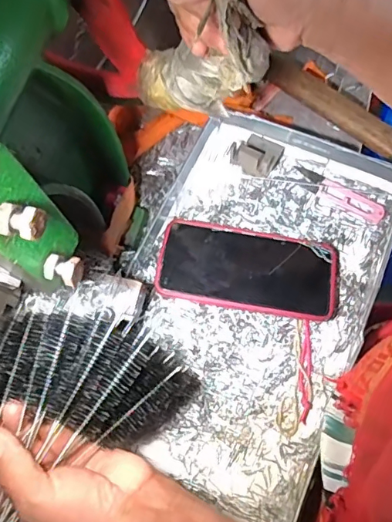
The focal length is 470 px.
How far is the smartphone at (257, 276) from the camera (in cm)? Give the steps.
Edges: (159, 255), (338, 288)
Actual size across the line of sight: about 16.7 cm
Size in pixels = sqrt((338 - 159)^2 + (288 - 255)^2) = 182 px
Distance from the camera = focal length * actual size / size in pixels = 470 * 16.7 / 182 = 43.1 cm
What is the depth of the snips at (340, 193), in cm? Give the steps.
Edges: (297, 172), (385, 214)
Actual size across the line of sight: about 10.0 cm
Size in pixels = sqrt((385 - 297)^2 + (214 - 172)^2) = 98 px
Distance from the camera = focal length * actual size / size in pixels = 470 * 10.0 / 98 = 48.0 cm
